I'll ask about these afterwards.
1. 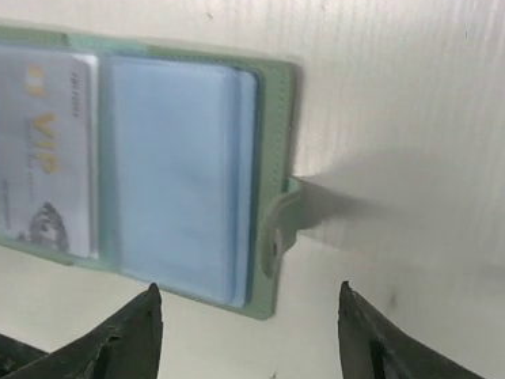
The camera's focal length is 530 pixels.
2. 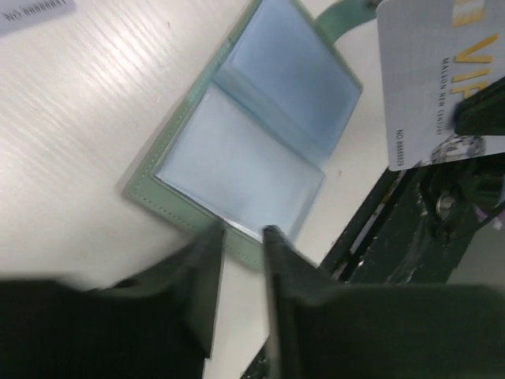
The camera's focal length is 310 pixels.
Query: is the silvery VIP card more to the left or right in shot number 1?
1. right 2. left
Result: 2
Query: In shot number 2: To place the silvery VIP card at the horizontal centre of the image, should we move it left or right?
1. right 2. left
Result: 2
